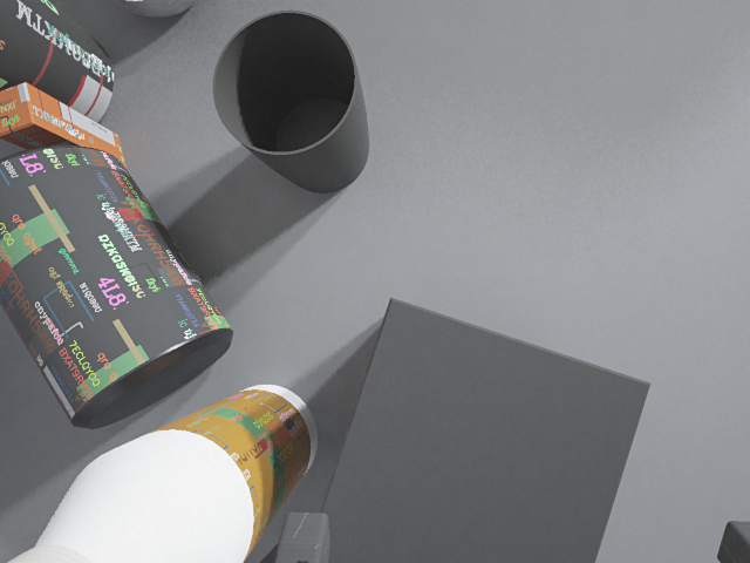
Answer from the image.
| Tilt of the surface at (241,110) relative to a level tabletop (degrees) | 88 deg |
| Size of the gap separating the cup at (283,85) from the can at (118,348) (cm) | 6 cm |
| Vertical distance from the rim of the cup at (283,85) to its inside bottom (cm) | 6 cm |
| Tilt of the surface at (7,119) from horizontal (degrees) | 0 deg |
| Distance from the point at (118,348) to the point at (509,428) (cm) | 14 cm |
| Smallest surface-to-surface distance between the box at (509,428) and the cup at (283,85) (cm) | 6 cm |
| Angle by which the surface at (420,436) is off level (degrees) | 0 deg |
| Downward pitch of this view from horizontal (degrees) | 83 deg |
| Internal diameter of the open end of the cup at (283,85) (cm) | 5 cm |
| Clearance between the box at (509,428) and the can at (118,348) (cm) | 7 cm |
